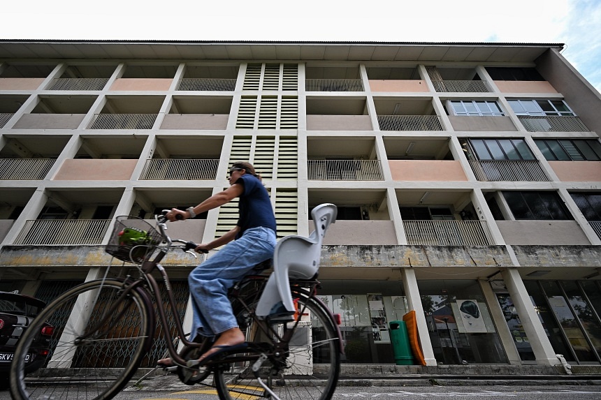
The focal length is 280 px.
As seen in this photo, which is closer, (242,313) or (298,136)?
(242,313)

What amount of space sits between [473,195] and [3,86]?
76.0 feet

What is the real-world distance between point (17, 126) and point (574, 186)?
24258 mm

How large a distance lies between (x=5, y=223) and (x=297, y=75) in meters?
14.2

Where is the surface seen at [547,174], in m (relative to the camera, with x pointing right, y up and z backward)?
(10.36, 1.05, -11.68)

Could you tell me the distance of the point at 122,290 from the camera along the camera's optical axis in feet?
7.05

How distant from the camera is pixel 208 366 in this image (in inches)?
71.2

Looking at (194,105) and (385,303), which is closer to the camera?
(385,303)

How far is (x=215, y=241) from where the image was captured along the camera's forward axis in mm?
2480

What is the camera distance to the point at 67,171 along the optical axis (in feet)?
37.7

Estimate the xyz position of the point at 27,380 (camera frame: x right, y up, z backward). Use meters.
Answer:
(-1.80, -1.19, -1.84)

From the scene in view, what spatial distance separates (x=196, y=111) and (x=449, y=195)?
13.4 m

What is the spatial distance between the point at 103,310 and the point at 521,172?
14755 millimetres

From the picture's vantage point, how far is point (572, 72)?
548 inches

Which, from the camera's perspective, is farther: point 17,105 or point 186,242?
point 17,105

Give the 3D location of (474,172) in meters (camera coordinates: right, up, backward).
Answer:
(7.45, 1.17, -11.95)

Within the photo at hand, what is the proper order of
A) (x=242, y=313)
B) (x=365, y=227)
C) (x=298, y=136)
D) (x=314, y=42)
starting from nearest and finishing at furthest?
1. (x=242, y=313)
2. (x=365, y=227)
3. (x=298, y=136)
4. (x=314, y=42)

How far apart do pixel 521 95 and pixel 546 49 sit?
12.2 feet

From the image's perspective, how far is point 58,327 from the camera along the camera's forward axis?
2.31 metres

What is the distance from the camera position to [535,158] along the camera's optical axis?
12.2m

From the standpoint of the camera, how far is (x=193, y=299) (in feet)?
6.48

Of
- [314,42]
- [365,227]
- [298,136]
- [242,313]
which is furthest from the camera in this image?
[314,42]

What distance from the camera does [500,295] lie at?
10.6 m
